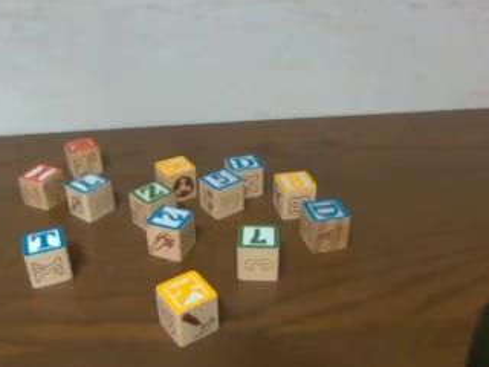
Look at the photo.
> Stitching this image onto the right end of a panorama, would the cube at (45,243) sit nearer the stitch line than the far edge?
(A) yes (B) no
A
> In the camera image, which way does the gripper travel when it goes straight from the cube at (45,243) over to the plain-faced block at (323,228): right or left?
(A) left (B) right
B
